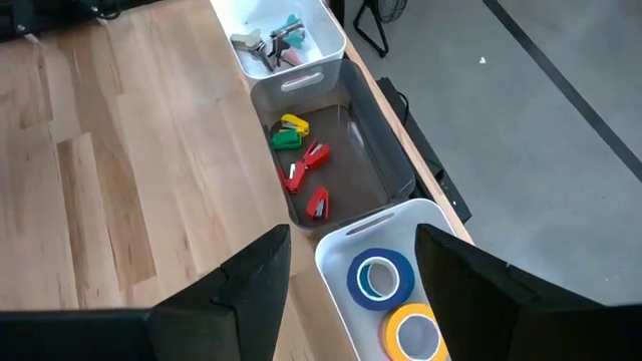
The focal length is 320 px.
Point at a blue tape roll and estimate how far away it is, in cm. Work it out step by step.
Pixel: (375, 301)
Endpoints: (347, 279), (414, 279)
Span in pixels = 414 - 347 = 67 px
Physical span ≈ 7.2 cm
Depth = focal length · physical span / span in pixels = 320 · 7.2 / 67 = 34.4 cm
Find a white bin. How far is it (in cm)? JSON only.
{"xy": [244, 15], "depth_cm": 51.9}
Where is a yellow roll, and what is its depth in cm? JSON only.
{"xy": [413, 310], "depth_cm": 30.8}
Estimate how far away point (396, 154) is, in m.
0.369
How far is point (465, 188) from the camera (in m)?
1.385
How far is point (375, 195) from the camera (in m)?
0.415
